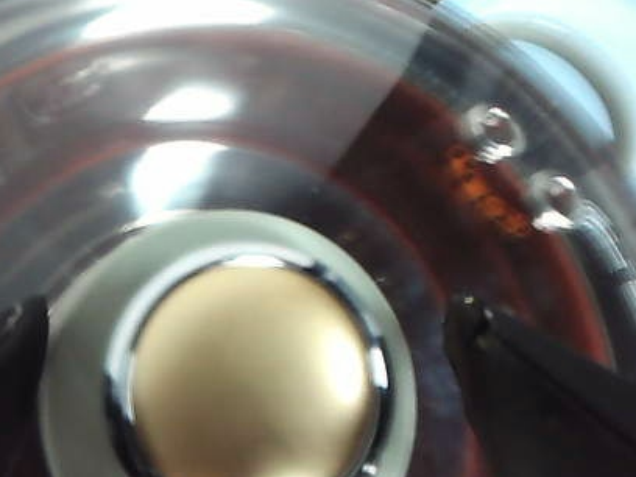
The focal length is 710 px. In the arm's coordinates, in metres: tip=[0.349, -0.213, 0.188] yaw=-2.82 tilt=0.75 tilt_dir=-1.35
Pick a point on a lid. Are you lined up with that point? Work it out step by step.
Lid: pixel (208, 111)
Going straight down, the gripper lands at: (248, 317)
Gap right in the image ≈ -0.007 m
Gap up in the image ≈ 0.074 m
Image right, in the arm's axes = (cos(yaw), sin(yaw)) = (cos(-2.82), sin(-2.82)) = (-0.949, -0.316)
Image up, in the arm's axes = (-sin(yaw), cos(yaw)) = (0.316, -0.949)
Move = gap right × image right + gap up × image up = -0.007 × (-0.949, -0.316) + 0.074 × (0.316, -0.949) = (0.030, -0.068) m
Goal = tip + move = (0.349, -0.213) + (0.030, -0.068) = (0.379, -0.281) m
Length of the move = √(0.030² + (-0.068)²) = 0.074 m
Lined up (within 0.02 m)? 0.074 ≥ 0.02, so no
